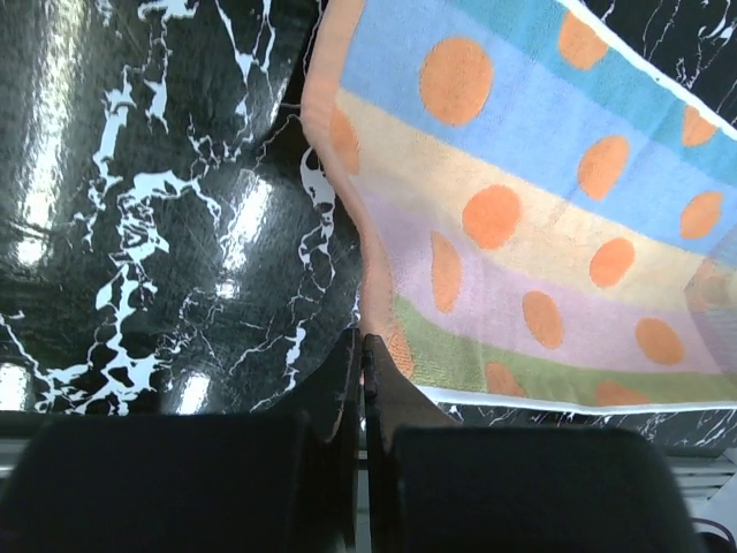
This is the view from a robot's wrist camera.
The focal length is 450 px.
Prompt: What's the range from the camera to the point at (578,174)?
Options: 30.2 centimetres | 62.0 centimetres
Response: 30.2 centimetres

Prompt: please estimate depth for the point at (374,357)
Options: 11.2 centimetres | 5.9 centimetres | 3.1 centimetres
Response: 11.2 centimetres

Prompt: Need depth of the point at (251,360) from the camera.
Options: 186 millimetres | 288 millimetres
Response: 288 millimetres

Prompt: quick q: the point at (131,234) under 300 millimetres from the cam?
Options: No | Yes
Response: Yes

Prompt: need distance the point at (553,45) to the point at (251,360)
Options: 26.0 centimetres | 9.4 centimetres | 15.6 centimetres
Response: 26.0 centimetres

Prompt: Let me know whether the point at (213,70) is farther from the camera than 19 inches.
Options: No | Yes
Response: No

